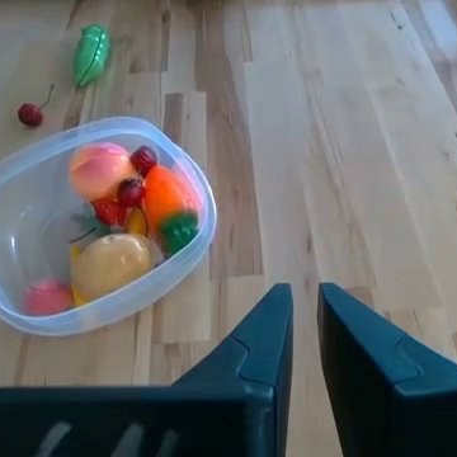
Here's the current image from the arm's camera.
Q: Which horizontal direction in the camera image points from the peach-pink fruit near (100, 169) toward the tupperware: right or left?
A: Left
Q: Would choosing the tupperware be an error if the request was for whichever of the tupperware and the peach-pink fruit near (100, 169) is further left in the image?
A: No
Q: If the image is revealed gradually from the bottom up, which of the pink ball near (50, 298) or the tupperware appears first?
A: The pink ball
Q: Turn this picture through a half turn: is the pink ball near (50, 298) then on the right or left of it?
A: Right
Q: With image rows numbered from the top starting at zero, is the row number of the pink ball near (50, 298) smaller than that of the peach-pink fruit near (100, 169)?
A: No
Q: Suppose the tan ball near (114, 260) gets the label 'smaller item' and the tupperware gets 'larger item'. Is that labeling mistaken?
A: No
